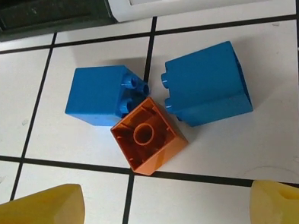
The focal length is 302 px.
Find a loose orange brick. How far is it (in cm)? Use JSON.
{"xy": [147, 135], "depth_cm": 17.7}
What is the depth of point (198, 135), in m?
0.182
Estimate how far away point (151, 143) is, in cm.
16.9
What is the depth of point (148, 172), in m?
0.178
